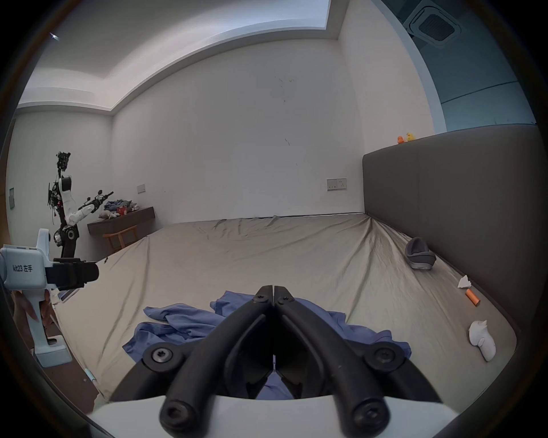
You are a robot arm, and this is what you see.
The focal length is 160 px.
Out of point (363,130) and point (366,332), which one is the farther away? point (363,130)
What's the camera's distance to point (175,237) in cm? Number only. 111.1
Guess how far point (158,303) is from the lens. I need it in cm. Number only. 40.9
